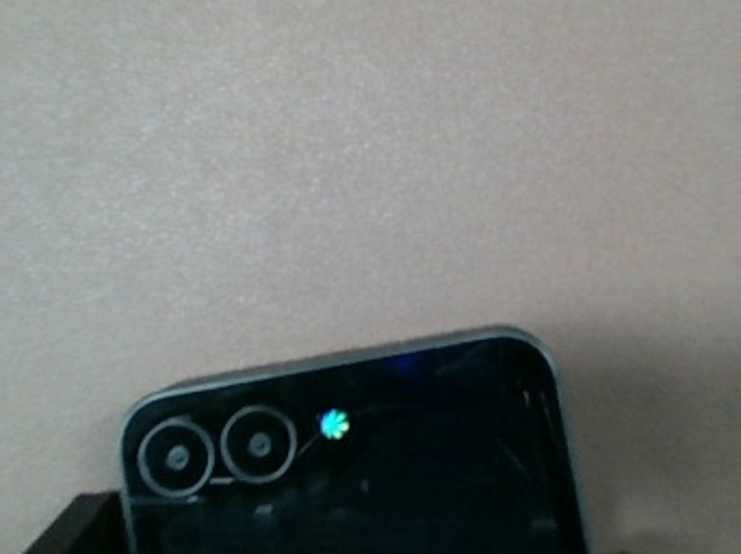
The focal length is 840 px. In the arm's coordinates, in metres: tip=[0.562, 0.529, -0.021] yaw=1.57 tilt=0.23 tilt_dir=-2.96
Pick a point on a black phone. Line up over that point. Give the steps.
Black phone: pixel (356, 535)
Spot straight below the gripper: (377, 518)
Gap right in the picture ≈ 0.000 m
Gap up in the picture ≈ 0.004 m
Picture right, in the arm's axes = (cos(yaw), sin(yaw)) = (cos(1.57), sin(1.57)) = (0.001, 1.000)
Picture up, in the arm's axes = (-sin(yaw), cos(yaw)) = (-1.000, 0.001)
Move = gap right * picture right + gap up * picture up = 0.000 * (0.001, 1.000) + 0.004 * (-1.000, 0.001) = (-0.004, 0.000) m
Goal = tip + move = (0.562, 0.529) + (-0.004, 0.000) = (0.558, 0.529) m
Length of the move = sqrt((-0.004)^2 + 0.000^2) = 0.004 m
Lined up before the move (within 0.02 m)? 0.004 < 0.02, so yes
